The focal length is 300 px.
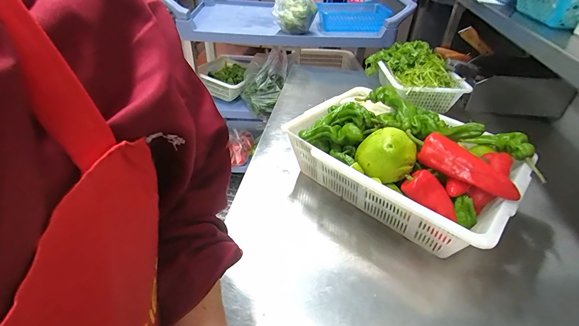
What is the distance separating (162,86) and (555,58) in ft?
1.907

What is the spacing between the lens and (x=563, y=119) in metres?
0.835

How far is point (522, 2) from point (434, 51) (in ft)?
1.054

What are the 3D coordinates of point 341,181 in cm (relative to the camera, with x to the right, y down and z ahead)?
(9.5, 3.4, 54.7)

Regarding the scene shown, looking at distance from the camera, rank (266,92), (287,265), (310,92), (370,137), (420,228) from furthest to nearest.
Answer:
(266,92), (310,92), (287,265), (370,137), (420,228)

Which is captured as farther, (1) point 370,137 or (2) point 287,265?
(2) point 287,265

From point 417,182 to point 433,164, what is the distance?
1.63 inches

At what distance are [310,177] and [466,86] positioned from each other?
570 millimetres

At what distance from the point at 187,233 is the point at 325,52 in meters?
1.706

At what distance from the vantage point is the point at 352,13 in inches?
56.87

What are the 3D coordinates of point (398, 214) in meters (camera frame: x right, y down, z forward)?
(0.176, 0.083, 0.487)

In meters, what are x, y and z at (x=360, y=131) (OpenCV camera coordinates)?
(0.125, -0.056, 0.527)

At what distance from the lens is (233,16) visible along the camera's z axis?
57.75 inches

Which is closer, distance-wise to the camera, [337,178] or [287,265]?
[337,178]

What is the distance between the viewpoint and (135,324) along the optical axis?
0.189 metres

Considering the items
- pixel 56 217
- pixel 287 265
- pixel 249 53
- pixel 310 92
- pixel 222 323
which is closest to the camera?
pixel 56 217

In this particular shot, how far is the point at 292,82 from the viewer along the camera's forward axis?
100.2 centimetres

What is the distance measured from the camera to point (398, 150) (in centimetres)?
47.6

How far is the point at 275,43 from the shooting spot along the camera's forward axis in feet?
4.370

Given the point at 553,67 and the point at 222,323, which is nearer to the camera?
the point at 222,323

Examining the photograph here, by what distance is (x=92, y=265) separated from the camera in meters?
0.143

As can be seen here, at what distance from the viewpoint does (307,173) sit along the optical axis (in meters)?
0.615

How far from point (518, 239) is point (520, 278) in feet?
0.227
